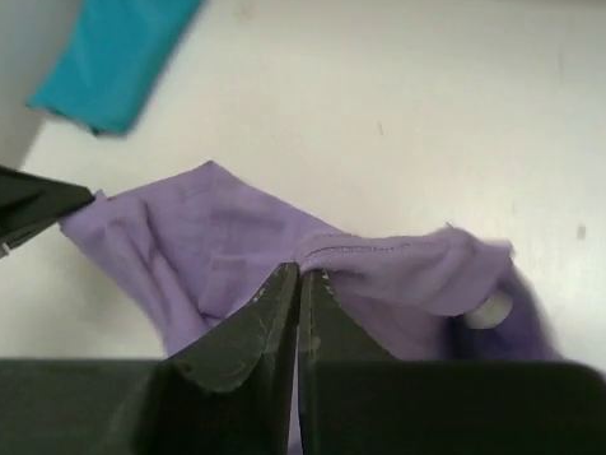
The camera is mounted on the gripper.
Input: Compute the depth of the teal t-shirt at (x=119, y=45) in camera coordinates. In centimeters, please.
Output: about 71.9 centimeters
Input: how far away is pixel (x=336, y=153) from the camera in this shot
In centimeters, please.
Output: about 53.0 centimeters
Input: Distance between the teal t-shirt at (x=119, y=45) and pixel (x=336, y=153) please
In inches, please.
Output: about 15.7 inches
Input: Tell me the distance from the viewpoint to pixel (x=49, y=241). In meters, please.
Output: about 0.673 meters
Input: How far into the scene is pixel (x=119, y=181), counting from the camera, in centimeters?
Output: about 65.5 centimeters
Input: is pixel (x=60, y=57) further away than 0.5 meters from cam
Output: yes
